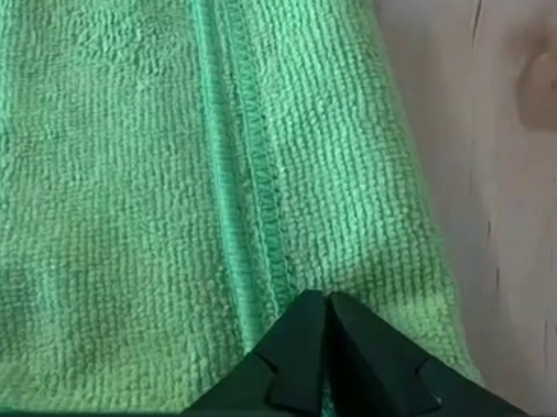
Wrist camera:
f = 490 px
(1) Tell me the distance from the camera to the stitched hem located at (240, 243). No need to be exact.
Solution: 0.12 m.
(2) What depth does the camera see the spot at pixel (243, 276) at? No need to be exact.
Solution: 0.11 m.
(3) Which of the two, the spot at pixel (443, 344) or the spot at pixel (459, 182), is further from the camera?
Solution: The spot at pixel (459, 182).
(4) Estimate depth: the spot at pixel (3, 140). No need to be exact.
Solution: 0.13 m.
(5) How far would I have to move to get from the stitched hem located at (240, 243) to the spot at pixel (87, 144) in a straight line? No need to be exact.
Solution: 0.05 m.
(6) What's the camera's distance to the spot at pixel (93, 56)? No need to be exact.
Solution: 0.14 m.
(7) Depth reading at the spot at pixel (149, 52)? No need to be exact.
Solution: 0.14 m.
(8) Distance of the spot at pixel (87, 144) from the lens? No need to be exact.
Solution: 0.13 m.
